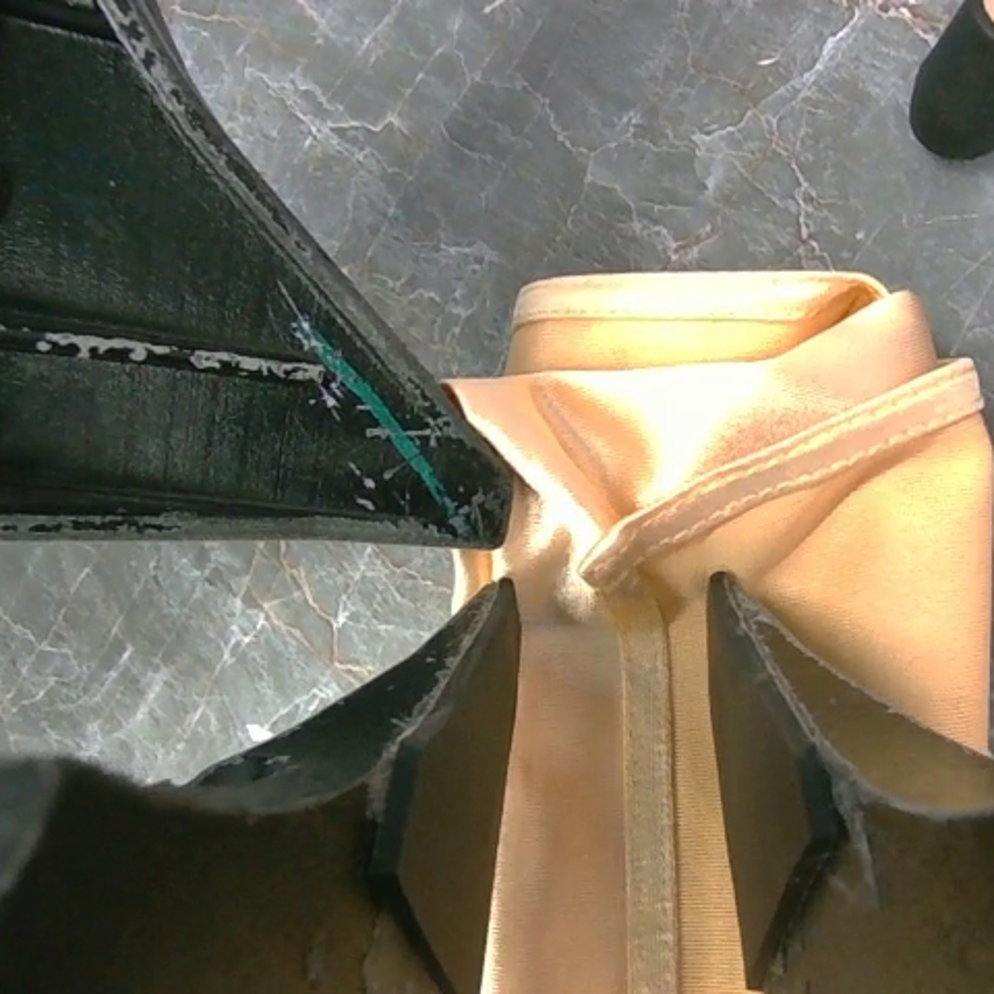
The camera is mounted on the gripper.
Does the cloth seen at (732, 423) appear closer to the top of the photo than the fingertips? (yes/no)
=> Yes.
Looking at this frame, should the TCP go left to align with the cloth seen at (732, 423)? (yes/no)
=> No.
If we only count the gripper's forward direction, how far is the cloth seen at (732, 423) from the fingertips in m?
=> I'd say 0.019m.
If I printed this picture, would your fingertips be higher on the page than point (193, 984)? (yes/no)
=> Yes.
